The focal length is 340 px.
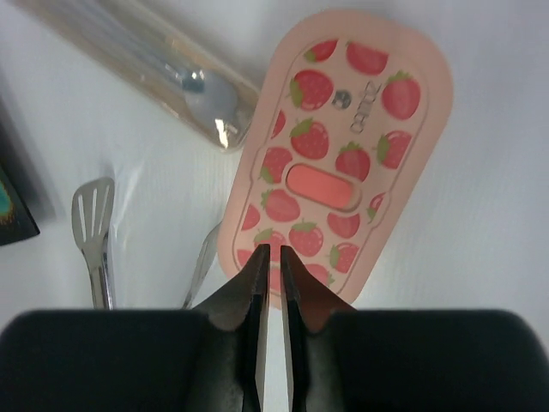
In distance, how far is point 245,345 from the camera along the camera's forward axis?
70 millimetres

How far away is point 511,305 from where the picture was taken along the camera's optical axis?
0.252 m

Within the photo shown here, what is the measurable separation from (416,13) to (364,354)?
0.769 feet

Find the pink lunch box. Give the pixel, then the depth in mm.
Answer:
(339, 154), 194 mm

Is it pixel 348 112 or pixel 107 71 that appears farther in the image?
pixel 107 71

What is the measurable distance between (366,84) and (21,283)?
37.9cm

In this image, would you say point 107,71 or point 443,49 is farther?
point 107,71

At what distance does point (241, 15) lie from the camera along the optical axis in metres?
0.226

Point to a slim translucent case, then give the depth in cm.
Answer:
(147, 60), 23.7 cm

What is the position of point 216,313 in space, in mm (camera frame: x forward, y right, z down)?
(77, -14, 24)

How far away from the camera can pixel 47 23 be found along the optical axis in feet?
0.803

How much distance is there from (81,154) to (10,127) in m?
0.070

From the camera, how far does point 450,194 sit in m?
0.237

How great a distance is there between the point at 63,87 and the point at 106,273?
6.35 inches

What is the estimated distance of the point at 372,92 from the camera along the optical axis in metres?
0.180

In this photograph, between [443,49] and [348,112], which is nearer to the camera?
[348,112]

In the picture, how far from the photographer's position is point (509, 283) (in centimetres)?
24.8

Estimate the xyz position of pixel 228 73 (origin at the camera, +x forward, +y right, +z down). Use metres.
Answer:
(0.228, -0.034, -0.093)

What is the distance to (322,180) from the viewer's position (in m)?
0.201
